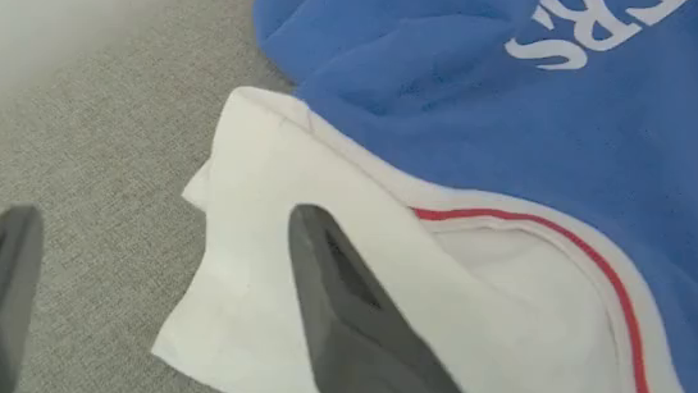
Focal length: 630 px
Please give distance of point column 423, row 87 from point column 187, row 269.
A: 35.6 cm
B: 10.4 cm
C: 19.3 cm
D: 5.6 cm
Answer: B: 10.4 cm
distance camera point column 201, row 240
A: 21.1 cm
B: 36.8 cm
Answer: A: 21.1 cm
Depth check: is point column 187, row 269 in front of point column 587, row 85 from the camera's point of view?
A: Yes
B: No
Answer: A: Yes
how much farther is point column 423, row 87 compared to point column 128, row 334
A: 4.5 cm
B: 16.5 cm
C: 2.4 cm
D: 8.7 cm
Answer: A: 4.5 cm
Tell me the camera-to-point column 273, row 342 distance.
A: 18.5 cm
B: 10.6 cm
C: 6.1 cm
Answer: A: 18.5 cm
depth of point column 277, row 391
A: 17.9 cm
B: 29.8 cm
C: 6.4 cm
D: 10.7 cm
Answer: A: 17.9 cm
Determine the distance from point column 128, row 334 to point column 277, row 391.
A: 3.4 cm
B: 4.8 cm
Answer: B: 4.8 cm
